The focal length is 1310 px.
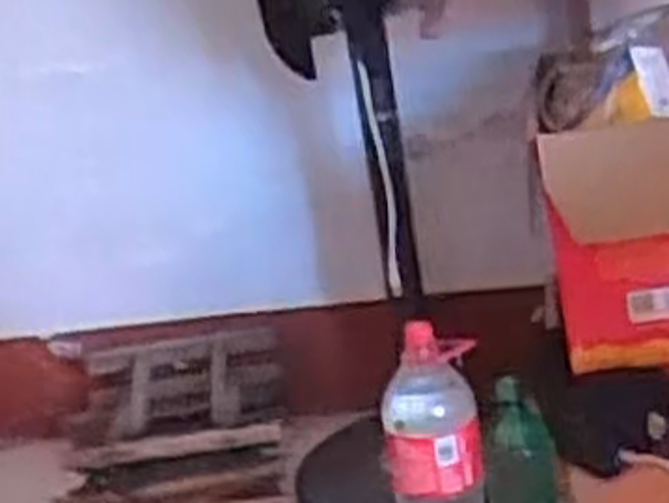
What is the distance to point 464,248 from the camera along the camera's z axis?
1.851 meters

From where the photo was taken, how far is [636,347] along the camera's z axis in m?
1.374

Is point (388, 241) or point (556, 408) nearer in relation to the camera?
point (556, 408)

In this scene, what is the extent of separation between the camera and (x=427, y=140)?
1875mm

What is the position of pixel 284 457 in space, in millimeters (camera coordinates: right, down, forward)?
(-65, 270, 1717)

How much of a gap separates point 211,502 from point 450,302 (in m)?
0.515

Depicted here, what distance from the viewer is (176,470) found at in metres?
1.694

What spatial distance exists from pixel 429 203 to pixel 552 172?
431mm

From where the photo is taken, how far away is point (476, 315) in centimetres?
202.9

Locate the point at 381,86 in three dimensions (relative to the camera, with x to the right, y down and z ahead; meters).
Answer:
(0.059, -0.205, 1.633)

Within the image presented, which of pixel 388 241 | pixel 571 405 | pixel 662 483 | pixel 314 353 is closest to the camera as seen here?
pixel 662 483

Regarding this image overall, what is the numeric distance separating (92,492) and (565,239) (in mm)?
729

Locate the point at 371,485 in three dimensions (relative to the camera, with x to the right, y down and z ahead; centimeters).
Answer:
(5.2, 32.4, 180.3)

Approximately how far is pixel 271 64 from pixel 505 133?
384 millimetres

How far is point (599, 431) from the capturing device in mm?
1395

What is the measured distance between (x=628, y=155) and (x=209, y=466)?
710mm

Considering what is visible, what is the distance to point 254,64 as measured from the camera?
1717 mm

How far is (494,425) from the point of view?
4.696 feet

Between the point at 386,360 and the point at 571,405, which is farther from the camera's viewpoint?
the point at 386,360

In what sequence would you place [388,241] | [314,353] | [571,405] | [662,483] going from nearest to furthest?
1. [662,483]
2. [571,405]
3. [388,241]
4. [314,353]

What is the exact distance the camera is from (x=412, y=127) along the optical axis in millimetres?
1858

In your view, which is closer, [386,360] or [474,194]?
[474,194]

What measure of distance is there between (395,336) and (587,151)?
815 millimetres
